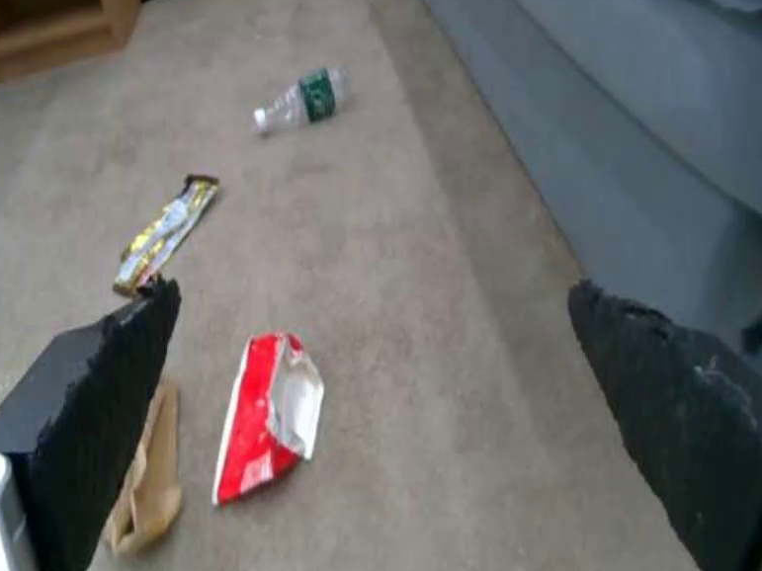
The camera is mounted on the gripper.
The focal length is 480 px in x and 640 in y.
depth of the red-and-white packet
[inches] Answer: 17.6 inches
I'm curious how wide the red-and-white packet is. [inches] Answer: 3.7 inches
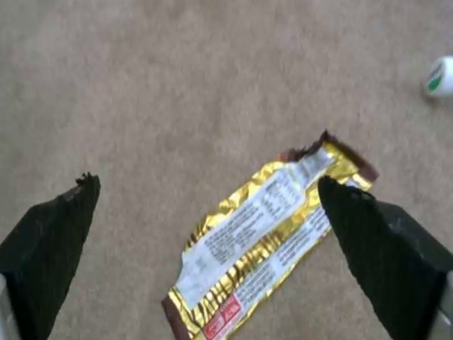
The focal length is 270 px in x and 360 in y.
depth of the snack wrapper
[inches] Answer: 8.5 inches
